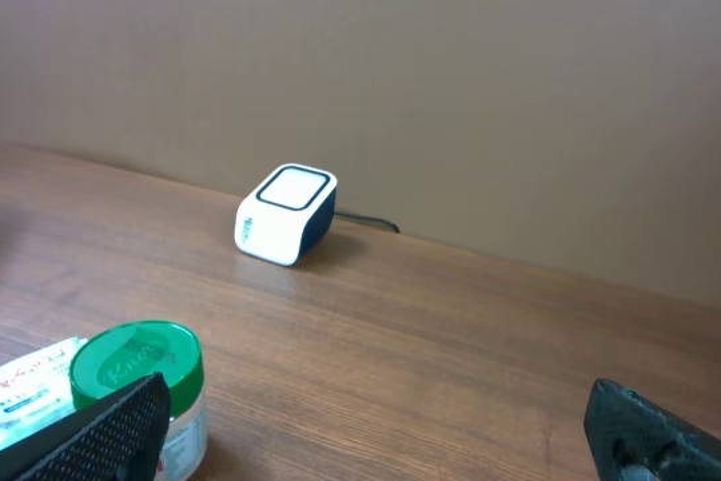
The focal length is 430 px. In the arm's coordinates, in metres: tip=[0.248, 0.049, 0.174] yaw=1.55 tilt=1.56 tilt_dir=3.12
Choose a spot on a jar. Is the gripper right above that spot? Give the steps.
Jar: pixel (143, 348)
Going straight down, the gripper lands: below the picture
Gap right in the picture ≈ -0.121 m
Gap up in the picture ≈ 0.125 m
Picture right, in the arm's axes = (cos(yaw), sin(yaw)) = (cos(1.55), sin(1.55)) = (0.021, 1.000)
Picture up, in the arm's axes = (-sin(yaw), cos(yaw)) = (-1.000, 0.021)
Move = gap right · picture right + gap up · picture up = -0.121 · (0.021, 1.000) + 0.125 · (-1.000, 0.021) = (-0.128, -0.118) m
Target = tip + move = (0.248, 0.049) + (-0.128, -0.118) = (0.120, -0.069) m
Distance to move = √((-0.128)² + (-0.118)²) = 0.174 m
Lined up (within 0.02 m)? 0.174 ≥ 0.02, so no
